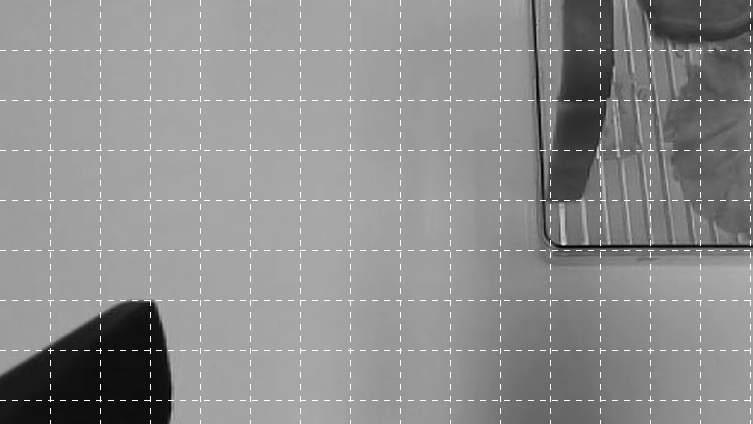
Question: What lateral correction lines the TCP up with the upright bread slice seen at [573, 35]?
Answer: right 4.2 centimeters

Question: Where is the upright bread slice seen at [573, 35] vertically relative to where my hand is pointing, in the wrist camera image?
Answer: up 1.4 centimeters

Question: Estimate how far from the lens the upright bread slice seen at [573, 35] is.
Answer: 28.2 centimeters

